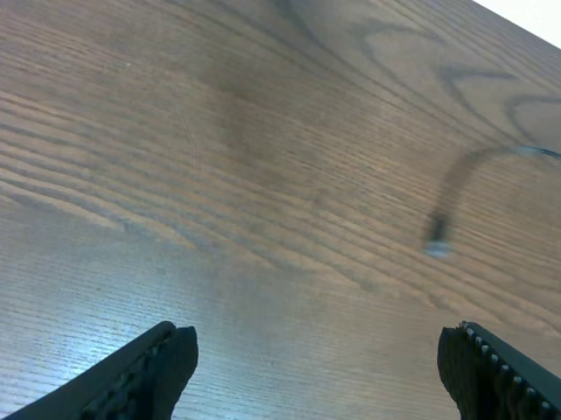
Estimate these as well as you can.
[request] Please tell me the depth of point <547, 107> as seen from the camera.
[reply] Approximately 43.3 cm
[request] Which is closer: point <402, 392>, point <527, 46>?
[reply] Point <402, 392>
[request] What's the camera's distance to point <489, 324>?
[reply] Approximately 40.0 cm
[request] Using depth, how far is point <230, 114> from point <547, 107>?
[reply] Approximately 38.4 cm
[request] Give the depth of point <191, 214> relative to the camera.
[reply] Approximately 34.0 cm
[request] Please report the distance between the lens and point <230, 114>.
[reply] Approximately 35.1 cm
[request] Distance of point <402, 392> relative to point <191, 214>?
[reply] Approximately 27.4 cm
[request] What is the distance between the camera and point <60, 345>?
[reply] Approximately 31.4 cm
